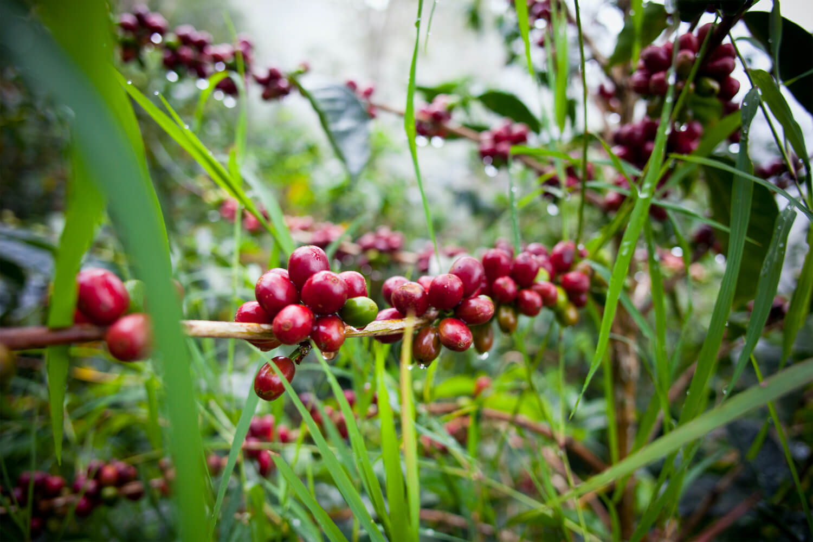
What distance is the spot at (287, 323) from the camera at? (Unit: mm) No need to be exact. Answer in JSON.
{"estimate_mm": 151}
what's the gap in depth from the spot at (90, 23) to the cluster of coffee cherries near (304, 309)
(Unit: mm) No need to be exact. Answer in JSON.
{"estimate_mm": 59}
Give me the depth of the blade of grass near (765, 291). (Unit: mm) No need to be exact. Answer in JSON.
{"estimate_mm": 176}
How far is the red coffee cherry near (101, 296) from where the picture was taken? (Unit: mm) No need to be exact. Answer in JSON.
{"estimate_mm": 130}
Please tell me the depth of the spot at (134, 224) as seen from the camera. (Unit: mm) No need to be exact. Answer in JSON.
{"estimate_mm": 99}
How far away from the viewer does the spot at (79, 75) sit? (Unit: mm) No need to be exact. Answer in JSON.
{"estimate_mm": 101}
